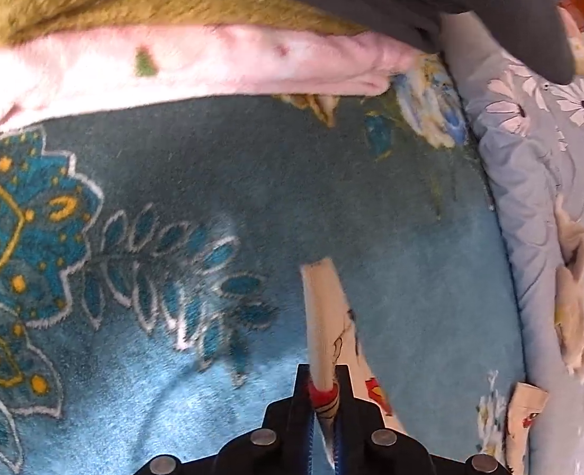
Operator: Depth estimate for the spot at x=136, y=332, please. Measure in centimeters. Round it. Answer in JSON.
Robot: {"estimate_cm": 12}
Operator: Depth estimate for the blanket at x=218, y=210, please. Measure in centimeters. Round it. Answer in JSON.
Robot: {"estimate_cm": 16}
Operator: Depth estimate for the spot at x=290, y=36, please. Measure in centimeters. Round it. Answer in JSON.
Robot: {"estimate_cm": 16}
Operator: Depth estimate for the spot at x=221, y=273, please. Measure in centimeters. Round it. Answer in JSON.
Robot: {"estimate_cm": 15}
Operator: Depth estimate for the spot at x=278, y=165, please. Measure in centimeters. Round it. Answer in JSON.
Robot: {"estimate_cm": 19}
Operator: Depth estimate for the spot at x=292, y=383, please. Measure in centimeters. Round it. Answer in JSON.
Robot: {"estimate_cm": 16}
